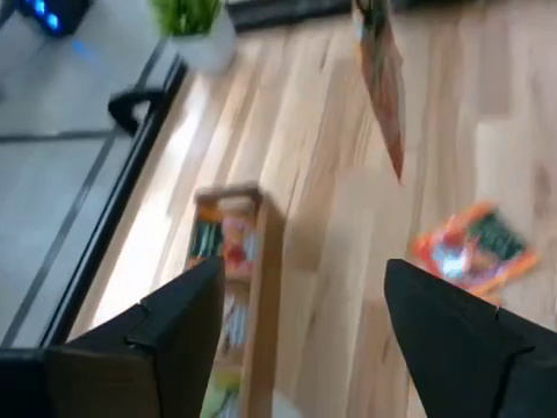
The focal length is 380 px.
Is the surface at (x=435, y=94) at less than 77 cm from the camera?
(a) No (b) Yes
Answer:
b
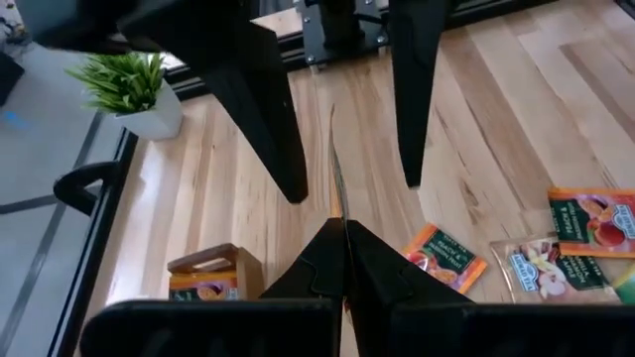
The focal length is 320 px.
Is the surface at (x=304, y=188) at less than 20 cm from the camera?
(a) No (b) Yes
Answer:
b
